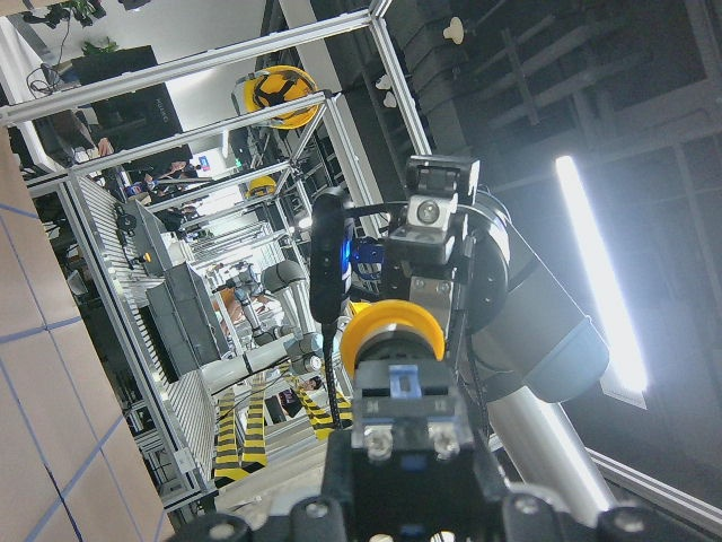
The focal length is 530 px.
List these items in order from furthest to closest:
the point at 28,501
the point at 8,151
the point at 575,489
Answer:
the point at 8,151, the point at 28,501, the point at 575,489

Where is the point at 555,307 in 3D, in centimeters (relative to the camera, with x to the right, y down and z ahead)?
(15.0, 3.0, 42.7)

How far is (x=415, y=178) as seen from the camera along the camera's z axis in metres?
0.25

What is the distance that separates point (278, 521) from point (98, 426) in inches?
38.89

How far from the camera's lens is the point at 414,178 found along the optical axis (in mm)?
250

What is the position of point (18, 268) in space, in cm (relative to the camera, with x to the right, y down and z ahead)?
(-59.0, -0.3, 88.4)

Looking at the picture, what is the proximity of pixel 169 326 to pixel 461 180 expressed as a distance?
67.89 inches

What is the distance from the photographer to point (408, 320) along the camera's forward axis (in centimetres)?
19.0

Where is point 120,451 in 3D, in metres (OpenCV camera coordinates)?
(-0.474, 0.343, 1.000)

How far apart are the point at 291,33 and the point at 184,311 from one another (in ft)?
3.26

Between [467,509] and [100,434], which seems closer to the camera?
[467,509]

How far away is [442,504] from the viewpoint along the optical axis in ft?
0.41

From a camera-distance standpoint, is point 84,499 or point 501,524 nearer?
point 501,524

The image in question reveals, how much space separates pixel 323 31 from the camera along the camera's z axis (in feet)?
4.31

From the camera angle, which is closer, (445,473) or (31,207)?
(445,473)

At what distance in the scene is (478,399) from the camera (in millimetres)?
463

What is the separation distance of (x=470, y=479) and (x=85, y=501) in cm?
82.6

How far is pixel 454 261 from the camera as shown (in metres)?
0.26

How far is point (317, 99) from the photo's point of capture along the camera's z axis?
1935 millimetres

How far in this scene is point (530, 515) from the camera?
0.339ft

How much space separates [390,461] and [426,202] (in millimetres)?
136

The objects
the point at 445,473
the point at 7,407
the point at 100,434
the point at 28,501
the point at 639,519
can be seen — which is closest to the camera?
the point at 639,519

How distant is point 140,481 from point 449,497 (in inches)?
42.82
